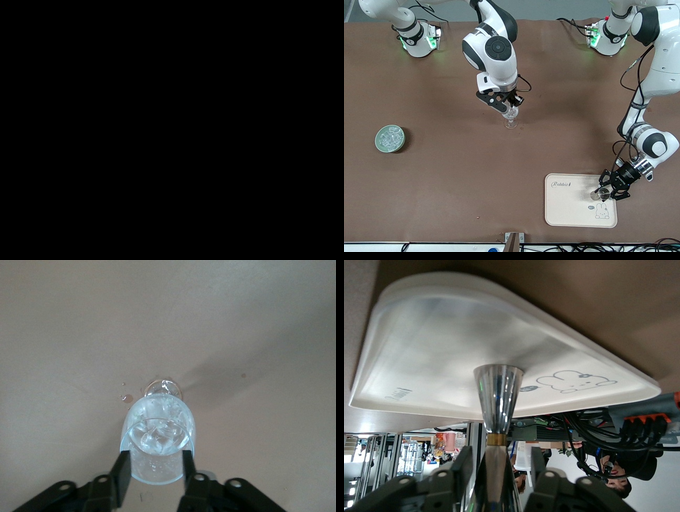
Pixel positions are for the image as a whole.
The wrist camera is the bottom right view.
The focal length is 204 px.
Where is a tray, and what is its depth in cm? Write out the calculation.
Pixel: (438, 354)
Opposite edges: (366, 335), (632, 367)
Span in the image = sqrt((632 - 366)^2 + (367 - 335)^2) = 268 px
Actual span: about 15.7 cm
Distance from the camera = focal length * actual span / span in the image = 204 * 15.7 / 268 = 12.0 cm
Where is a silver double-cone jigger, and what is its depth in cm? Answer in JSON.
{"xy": [498, 396], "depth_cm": 15.0}
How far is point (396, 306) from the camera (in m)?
0.076
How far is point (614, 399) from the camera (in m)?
0.216
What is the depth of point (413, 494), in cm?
10.6
